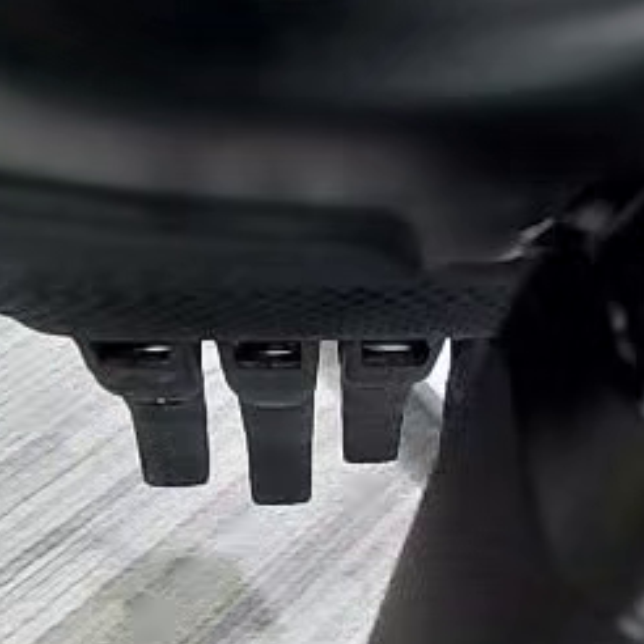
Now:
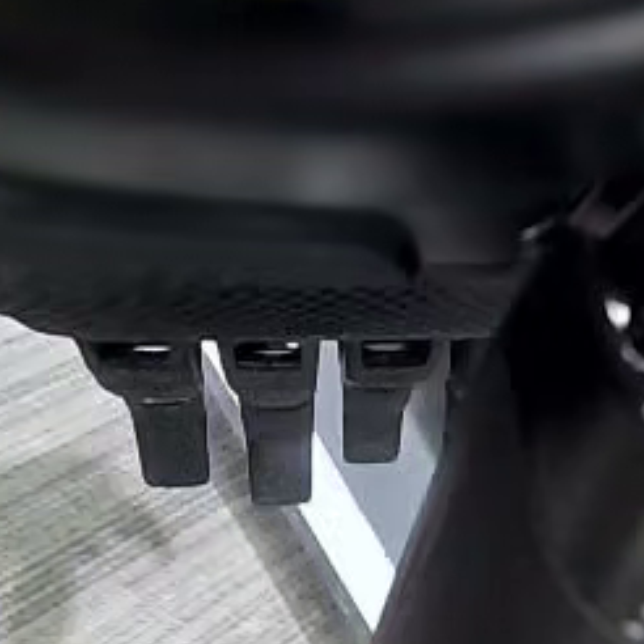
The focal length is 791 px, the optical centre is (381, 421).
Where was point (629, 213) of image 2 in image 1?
on the gripper
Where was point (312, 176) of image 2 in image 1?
on the gripper
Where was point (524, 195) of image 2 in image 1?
on the gripper
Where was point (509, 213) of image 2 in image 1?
on the gripper
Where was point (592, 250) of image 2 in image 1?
on the gripper
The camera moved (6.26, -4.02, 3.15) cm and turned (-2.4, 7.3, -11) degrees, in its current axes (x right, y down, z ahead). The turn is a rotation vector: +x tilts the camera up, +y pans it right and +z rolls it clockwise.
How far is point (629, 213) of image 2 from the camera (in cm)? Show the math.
In image 1: it moves with the camera, so can't triangulate
Depth: about 6.7 cm
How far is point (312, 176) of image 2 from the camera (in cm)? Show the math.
In image 1: it moves with the camera, so can't triangulate
Depth: about 6.1 cm
